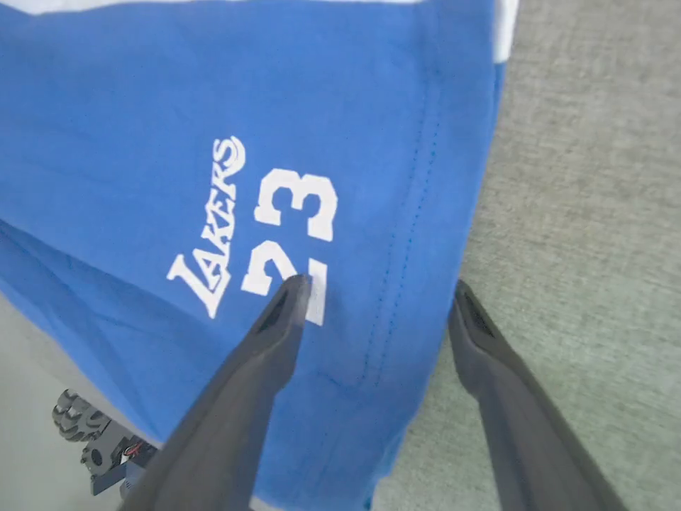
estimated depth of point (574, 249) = 0.084 meters
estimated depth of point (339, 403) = 0.111 meters
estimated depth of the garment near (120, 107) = 0.136 meters
